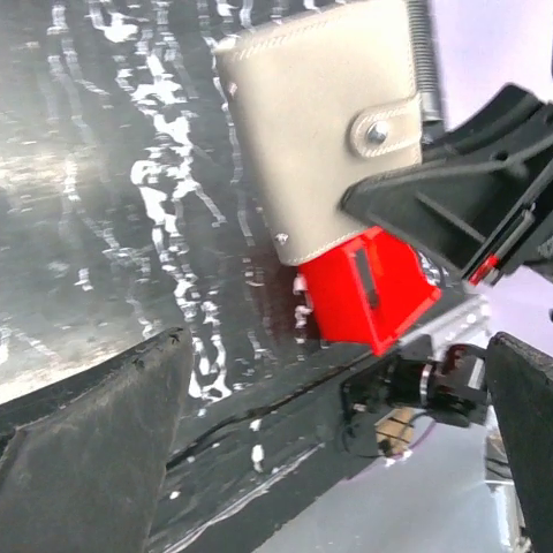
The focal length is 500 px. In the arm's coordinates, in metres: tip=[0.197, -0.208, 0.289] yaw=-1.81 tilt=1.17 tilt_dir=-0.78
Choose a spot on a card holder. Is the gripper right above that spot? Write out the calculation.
Card holder: at (326, 138)
Spot straight below the gripper: (17, 316)
Offset right in the image ≈ 0.045 m
Offset up in the image ≈ 0.082 m
Image right, in the arm's axes = (cos(yaw), sin(yaw)) = (cos(-1.81), sin(-1.81)) = (-0.237, -0.972)
Image up, in the arm's axes = (-sin(yaw), cos(yaw)) = (0.972, -0.237)
Move = offset right * image right + offset up * image up = 0.045 * (-0.237, -0.972) + 0.082 * (0.972, -0.237) = (0.069, -0.063) m
New position = tip + move = (0.197, -0.208) + (0.069, -0.063) = (0.266, -0.271) m
Distance to move = sqrt(0.069^2 + (-0.063)^2) = 0.093 m
Lined up (within 0.02 m)? 0.093 >= 0.02, so no
